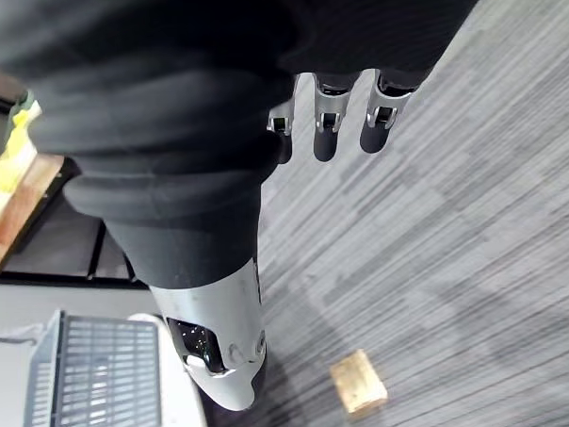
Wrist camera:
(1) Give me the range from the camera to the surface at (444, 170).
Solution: 62.9cm
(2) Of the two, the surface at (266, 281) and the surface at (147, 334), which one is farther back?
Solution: The surface at (266, 281)
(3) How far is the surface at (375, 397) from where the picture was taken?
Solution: 61.7cm
